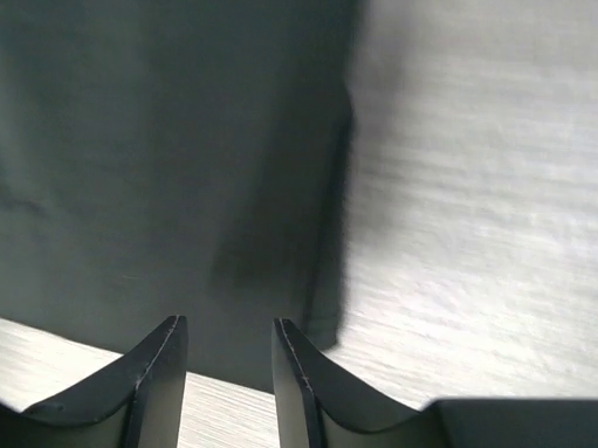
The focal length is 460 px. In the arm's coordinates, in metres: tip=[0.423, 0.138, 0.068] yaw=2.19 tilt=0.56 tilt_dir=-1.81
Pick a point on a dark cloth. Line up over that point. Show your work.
Dark cloth: pixel (108, 162)
Going straight down, the gripper lands at: (270, 269)
Error right in the image ≈ -0.070 m
Error up in the image ≈ 0.039 m
Image right, in the arm's axes = (cos(yaw), sin(yaw)) = (cos(2.19), sin(2.19)) = (-0.580, 0.814)
Image up, in the arm's axes = (-sin(yaw), cos(yaw)) = (-0.814, -0.580)
Move = error right × image right + error up × image up = -0.070 × (-0.580, 0.814) + 0.039 × (-0.814, -0.580) = (0.009, -0.080) m
New position = tip + move = (0.423, 0.138) + (0.009, -0.080) = (0.432, 0.058) m
Distance to move = √(0.009² + (-0.080)²) = 0.081 m
Lined up already (within 0.02 m)? 0.081 ≥ 0.02, so no
